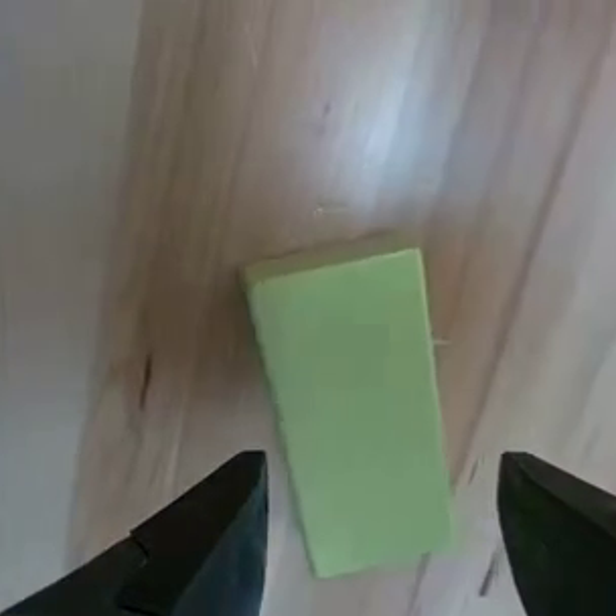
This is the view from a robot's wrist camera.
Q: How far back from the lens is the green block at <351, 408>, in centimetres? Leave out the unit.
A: 11
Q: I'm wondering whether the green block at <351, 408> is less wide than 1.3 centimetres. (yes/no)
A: no
